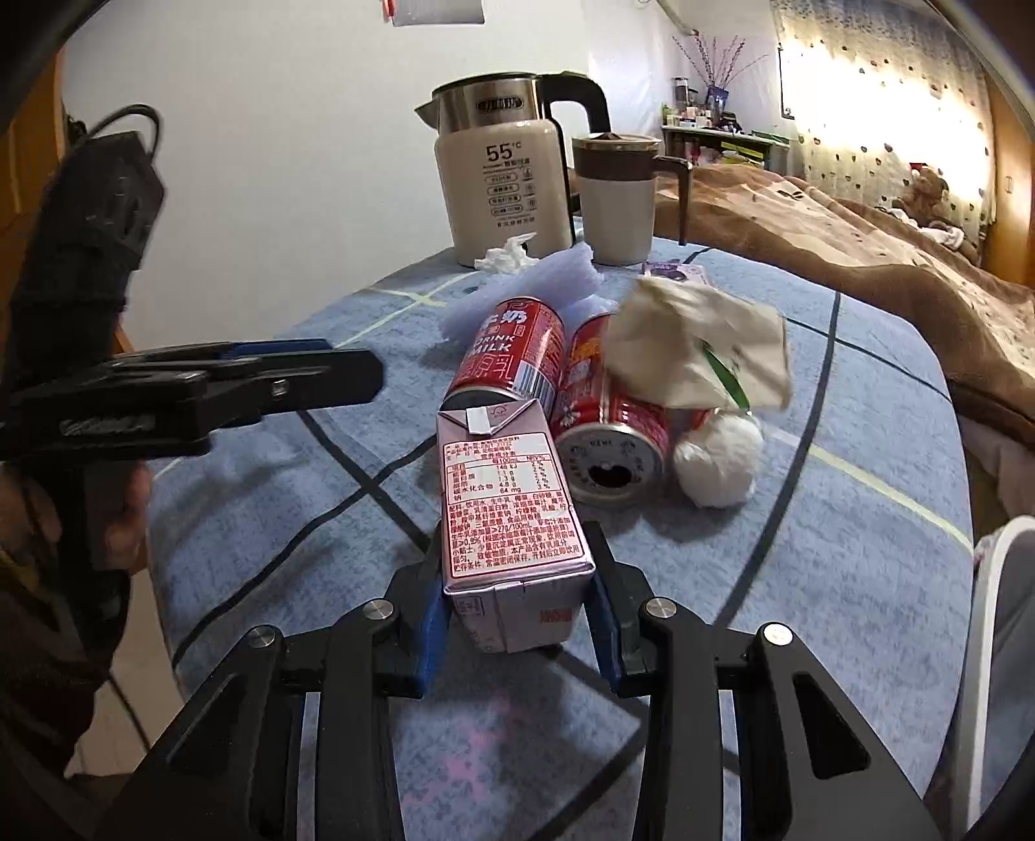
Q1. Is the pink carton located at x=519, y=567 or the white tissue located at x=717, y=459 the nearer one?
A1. The pink carton, it seems.

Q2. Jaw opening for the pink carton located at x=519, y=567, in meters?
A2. Probably around 0.03 m.

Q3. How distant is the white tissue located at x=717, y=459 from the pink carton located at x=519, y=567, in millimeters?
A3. I'd say 91 mm.

